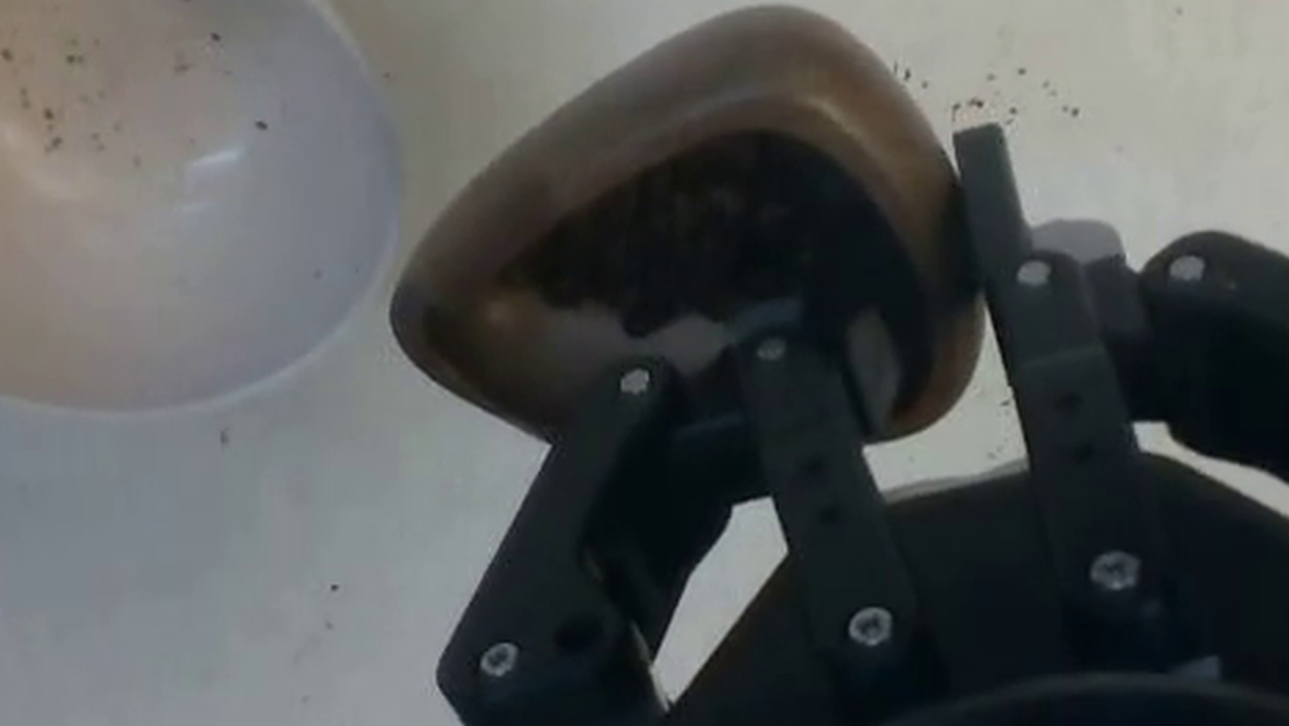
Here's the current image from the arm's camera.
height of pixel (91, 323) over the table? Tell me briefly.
Measured up from the table, pixel (91, 323) is at 3.3 cm.

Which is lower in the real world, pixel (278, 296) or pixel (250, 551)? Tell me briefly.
The one that's lower is pixel (250, 551).

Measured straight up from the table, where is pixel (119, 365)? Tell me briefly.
Pixel (119, 365) is 4.4 cm above the table.

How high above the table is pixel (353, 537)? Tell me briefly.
Measured up from the table, pixel (353, 537) is at 0.0 cm.

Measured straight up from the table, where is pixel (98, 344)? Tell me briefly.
Relative to the table, the height of pixel (98, 344) is 3.9 cm.

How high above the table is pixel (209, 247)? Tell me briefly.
Relative to the table, the height of pixel (209, 247) is 1.7 cm.

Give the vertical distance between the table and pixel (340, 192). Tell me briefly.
Pixel (340, 192) is 3.0 cm above the table.

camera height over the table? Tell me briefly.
The lens's height over the table is 36.0 cm.

